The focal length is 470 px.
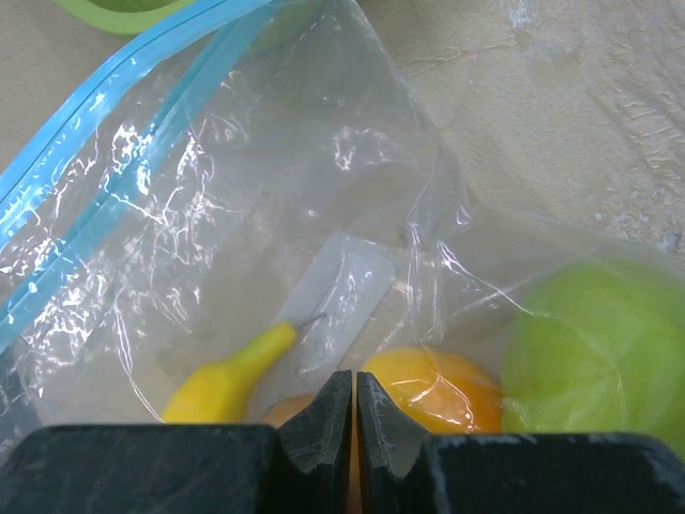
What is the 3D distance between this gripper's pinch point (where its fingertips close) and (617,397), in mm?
78

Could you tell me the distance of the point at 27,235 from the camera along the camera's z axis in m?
0.306

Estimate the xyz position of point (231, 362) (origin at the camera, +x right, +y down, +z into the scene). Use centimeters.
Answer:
(-5.0, 4.7, 20.9)

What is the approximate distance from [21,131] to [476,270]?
0.307 metres

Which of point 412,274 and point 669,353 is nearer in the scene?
point 669,353

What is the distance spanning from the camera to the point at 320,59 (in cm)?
24.1

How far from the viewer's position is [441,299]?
0.212 metres

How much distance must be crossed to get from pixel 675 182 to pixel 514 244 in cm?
6.8

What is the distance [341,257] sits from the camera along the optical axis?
228 mm

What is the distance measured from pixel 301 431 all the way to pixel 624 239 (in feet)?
0.550

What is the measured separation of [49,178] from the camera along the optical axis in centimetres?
14.3

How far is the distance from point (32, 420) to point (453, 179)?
296 mm

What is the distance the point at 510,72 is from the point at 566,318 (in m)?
0.122

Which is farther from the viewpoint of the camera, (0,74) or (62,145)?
(0,74)

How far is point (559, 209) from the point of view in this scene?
0.200 m

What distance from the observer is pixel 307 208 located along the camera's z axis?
237 mm

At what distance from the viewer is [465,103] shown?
0.216 meters

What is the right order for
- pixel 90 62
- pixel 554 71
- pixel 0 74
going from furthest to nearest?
1. pixel 0 74
2. pixel 90 62
3. pixel 554 71

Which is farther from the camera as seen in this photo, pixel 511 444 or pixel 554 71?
pixel 554 71

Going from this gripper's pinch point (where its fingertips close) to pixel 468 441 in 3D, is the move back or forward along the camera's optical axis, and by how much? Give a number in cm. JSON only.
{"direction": "back", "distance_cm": 11.3}

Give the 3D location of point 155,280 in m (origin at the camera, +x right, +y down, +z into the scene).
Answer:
(-0.107, 0.013, 0.268)

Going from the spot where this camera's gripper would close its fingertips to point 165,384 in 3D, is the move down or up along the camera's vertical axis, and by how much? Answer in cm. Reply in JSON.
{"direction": "down", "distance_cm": 3.5}

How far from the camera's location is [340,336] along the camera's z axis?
0.737ft

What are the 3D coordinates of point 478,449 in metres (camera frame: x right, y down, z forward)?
(0.010, 0.013, 0.032)

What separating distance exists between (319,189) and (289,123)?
0.040 metres

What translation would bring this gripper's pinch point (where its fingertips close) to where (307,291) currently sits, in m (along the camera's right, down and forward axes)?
(-0.020, -0.020, 0.088)

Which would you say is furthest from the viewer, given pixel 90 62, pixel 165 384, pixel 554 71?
pixel 90 62
